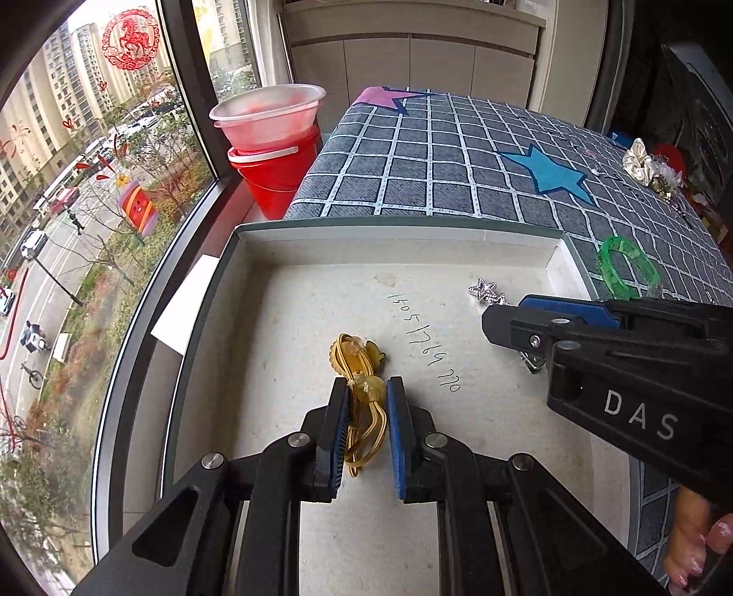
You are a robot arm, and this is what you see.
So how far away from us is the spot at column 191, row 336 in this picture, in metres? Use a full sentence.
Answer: In camera coordinates, the spot at column 191, row 336 has a depth of 0.114 metres.
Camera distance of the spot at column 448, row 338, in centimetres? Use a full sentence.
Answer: The camera sees the spot at column 448, row 338 at a depth of 14.3 centimetres.
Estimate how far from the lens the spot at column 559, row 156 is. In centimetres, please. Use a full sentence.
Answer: From the viewpoint of this photo, the spot at column 559, row 156 is 27.2 centimetres away.
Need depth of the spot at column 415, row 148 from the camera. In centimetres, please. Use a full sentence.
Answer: Seen from the camera, the spot at column 415, row 148 lies at a depth of 26.0 centimetres.
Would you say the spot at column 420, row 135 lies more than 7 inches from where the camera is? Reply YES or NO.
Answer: YES
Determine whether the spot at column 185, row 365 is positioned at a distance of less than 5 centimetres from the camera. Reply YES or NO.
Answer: NO
